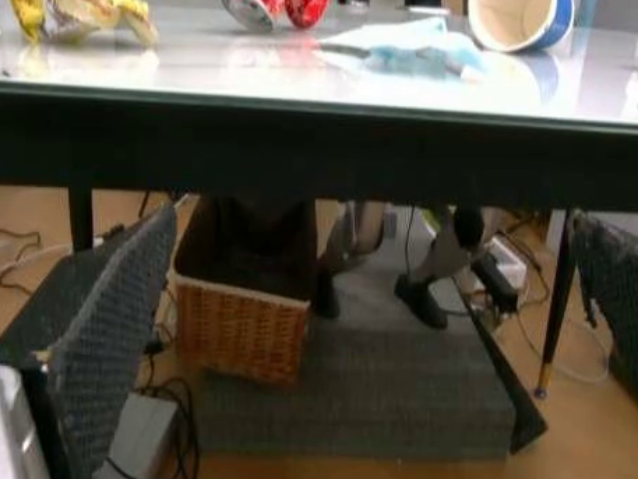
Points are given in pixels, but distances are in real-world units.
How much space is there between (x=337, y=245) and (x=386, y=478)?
0.434m

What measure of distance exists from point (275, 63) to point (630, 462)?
1.283 m

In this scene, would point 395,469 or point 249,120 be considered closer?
point 249,120

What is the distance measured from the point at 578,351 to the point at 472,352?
49.5 centimetres

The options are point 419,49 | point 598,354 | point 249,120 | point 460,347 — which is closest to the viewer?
point 249,120

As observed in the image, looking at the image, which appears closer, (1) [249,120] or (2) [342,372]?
(1) [249,120]

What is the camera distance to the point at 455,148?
0.805 feet

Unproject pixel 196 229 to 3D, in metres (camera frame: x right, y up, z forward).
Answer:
(-0.300, 0.019, 1.109)

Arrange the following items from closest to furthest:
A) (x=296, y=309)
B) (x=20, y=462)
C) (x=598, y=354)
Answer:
(x=20, y=462), (x=296, y=309), (x=598, y=354)

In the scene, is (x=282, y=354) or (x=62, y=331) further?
(x=282, y=354)

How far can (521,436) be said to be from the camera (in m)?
1.111

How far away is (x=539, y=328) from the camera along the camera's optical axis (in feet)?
5.115

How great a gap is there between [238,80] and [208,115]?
3.3 cm

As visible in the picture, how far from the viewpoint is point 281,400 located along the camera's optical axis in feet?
3.462

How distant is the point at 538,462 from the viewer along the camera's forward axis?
1.120 m

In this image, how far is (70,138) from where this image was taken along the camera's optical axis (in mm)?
231

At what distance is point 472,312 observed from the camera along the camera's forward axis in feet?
4.639

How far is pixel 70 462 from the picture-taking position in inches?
2.92

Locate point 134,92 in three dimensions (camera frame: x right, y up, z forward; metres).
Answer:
(-0.092, 0.055, 0.223)

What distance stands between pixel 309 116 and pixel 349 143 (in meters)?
0.025

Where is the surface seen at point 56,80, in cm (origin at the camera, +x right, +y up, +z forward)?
(-13.1, 6.0, 22.1)

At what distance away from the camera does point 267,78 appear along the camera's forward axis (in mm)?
259

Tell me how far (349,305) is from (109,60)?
1.138 meters
